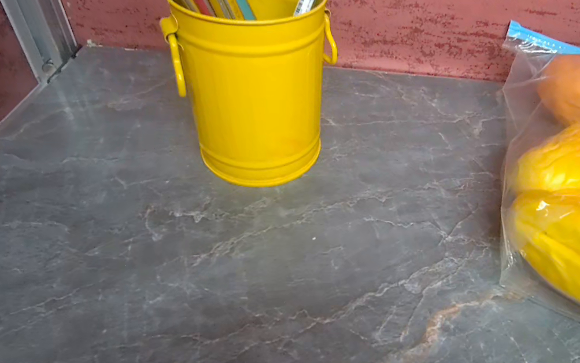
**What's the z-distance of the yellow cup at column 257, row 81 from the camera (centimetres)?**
The depth is 23.7 centimetres.

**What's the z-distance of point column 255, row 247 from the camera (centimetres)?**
The depth is 25.6 centimetres.

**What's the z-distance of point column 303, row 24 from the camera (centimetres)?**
The depth is 22.5 centimetres.

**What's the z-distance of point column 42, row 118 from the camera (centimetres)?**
The depth is 35.2 centimetres.

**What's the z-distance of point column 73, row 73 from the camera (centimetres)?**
The depth is 39.7 centimetres.

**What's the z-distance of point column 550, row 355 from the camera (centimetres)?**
The depth is 19.5 centimetres.

